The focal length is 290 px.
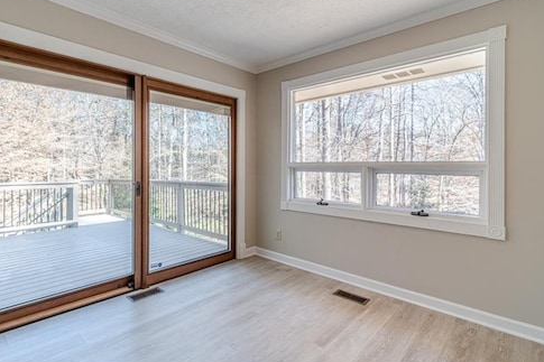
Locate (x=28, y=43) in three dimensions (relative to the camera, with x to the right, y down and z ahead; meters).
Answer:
(-1.83, -1.04, 1.99)

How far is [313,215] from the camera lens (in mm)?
3470

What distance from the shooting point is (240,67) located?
372cm

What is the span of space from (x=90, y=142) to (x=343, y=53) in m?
2.71

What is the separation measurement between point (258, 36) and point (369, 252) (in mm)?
2502

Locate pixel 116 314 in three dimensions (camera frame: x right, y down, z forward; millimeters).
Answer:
(-1286, 1088, 2323)

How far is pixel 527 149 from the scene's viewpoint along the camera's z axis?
224 centimetres

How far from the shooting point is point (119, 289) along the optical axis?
2712mm

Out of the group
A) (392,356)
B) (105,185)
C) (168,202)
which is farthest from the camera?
(168,202)

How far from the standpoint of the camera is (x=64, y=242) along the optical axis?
2.55m

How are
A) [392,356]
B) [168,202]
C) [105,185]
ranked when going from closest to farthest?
[392,356]
[105,185]
[168,202]

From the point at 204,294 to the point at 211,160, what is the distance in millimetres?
1562

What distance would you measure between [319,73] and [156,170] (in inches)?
83.6

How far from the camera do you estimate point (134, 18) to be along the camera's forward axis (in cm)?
251

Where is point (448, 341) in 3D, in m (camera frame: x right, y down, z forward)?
(1.22, 1.12, 2.19)

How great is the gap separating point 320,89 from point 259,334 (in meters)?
2.65

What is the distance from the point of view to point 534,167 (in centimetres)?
222

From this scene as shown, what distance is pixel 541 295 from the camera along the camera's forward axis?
223 centimetres

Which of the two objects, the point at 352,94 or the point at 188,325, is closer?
the point at 188,325

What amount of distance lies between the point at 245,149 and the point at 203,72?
1.11 metres

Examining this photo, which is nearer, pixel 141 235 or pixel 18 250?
pixel 18 250

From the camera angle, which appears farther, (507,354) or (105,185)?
(105,185)

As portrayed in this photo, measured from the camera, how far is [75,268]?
263 cm
